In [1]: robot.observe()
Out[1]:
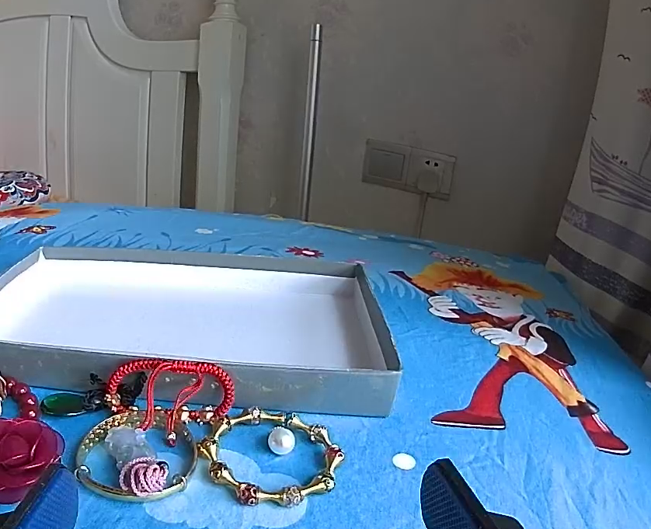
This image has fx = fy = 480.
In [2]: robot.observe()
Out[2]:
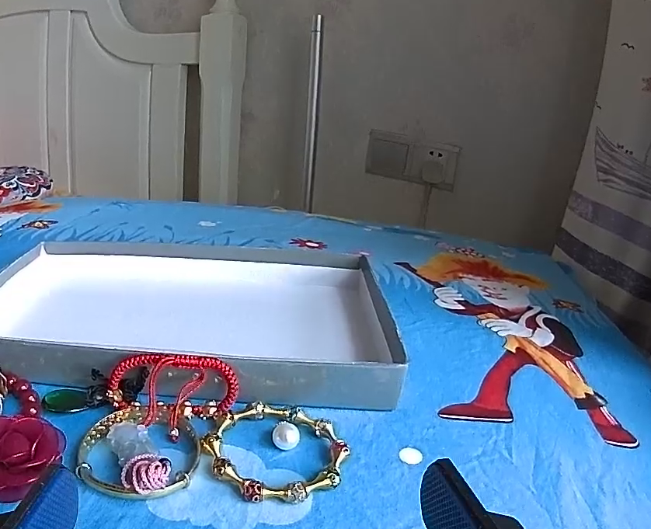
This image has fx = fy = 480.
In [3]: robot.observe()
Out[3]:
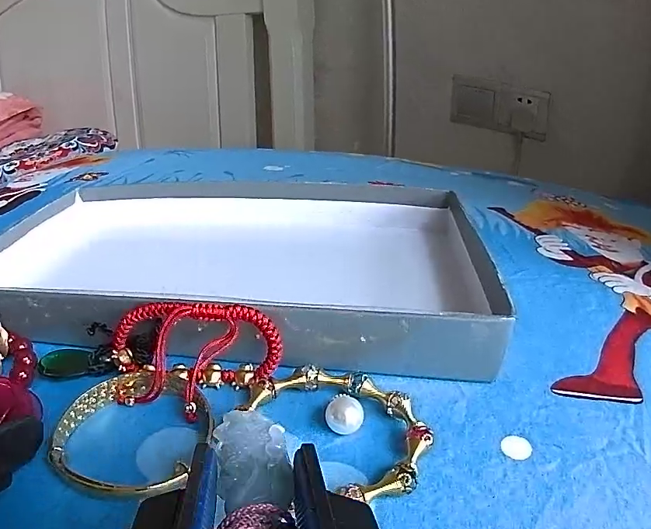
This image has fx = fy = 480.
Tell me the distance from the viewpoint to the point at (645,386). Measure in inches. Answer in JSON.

{"result_in": 7.7}

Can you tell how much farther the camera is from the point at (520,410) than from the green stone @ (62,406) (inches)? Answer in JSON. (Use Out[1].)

{"result_in": 2.8}

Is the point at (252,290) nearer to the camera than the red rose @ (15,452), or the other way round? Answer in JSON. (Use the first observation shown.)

{"result": "red rose @ (15,452)"}

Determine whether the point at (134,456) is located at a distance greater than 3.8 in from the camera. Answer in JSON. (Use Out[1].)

{"result": true}

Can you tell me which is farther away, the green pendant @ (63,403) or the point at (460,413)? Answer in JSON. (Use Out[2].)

{"result": "point at (460,413)"}

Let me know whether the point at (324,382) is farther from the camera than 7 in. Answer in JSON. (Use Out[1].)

{"result": true}

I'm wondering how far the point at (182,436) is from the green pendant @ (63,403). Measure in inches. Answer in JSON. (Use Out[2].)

{"result_in": 2.8}

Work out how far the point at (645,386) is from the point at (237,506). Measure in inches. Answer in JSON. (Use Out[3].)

{"result_in": 8.2}

